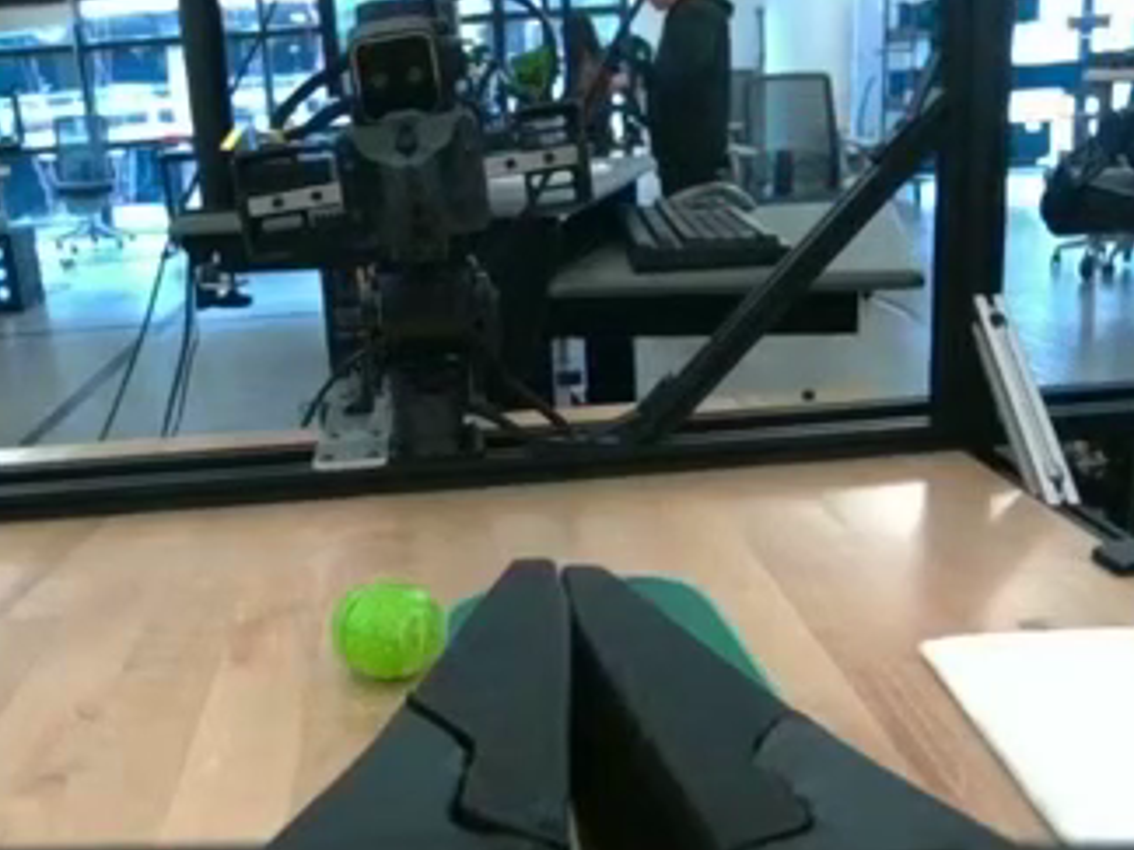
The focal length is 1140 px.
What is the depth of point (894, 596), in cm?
55.4
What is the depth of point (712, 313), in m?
1.074
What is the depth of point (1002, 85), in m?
0.689
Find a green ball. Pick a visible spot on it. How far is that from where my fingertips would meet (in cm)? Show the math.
Where the fingertips would meet: at (572, 624), depth ≈ 11.0 cm
Green ball: at (383, 613), depth ≈ 50.0 cm
Forward = object depth - fingertip depth = 50.0 - 11.0 = 39.0 cm
Right of the fingertips ≈ -4.7 cm
Down from the fingertips ≈ 6.3 cm
Total distance = √(forward² + right² + down²) = √(39.0² + (-4.7)² + 6.3²) = 39.8 cm
